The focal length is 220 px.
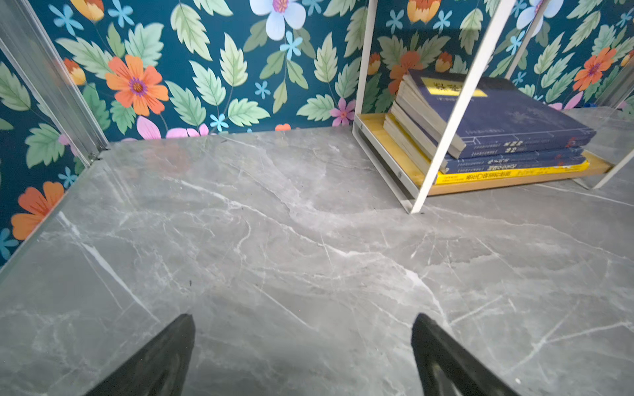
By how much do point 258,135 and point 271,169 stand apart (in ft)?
0.355

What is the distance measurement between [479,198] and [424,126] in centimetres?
12.5

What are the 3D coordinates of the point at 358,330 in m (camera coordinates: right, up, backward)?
(0.044, -0.099, -0.180)

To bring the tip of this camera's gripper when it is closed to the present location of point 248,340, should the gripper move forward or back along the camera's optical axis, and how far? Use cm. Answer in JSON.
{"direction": "forward", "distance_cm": 7.9}

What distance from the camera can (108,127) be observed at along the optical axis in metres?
0.403

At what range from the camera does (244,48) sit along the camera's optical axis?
0.370 m

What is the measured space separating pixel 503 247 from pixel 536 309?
2.52 inches

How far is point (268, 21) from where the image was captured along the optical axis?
14.00 inches

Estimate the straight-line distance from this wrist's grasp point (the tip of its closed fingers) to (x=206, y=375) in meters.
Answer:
0.113

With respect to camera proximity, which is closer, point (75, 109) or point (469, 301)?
point (469, 301)

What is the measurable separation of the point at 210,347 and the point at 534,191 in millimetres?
433

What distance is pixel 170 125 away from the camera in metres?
0.417

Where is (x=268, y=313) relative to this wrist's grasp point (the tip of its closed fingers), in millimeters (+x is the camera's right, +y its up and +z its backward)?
(-29, -39, -94)

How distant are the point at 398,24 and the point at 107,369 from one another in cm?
56.4

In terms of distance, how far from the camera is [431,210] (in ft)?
0.918

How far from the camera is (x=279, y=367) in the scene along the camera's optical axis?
161 millimetres

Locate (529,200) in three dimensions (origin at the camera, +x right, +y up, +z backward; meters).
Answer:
(0.304, 0.000, -0.297)

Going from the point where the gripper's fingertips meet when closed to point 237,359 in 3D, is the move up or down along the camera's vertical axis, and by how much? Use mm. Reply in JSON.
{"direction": "down", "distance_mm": 59}

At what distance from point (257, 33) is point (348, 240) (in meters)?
0.343

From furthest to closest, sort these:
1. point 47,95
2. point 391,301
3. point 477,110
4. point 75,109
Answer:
1. point 75,109
2. point 47,95
3. point 477,110
4. point 391,301

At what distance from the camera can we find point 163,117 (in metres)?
0.408

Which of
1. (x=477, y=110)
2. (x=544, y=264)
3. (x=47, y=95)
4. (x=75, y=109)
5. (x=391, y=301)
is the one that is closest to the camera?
(x=391, y=301)

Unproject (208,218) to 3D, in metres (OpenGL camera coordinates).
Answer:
(-0.113, -0.020, -0.262)

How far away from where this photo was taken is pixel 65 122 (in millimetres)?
357

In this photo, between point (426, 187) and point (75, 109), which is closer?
point (426, 187)

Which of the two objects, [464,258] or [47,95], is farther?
[47,95]

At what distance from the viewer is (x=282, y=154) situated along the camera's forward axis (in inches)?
14.38
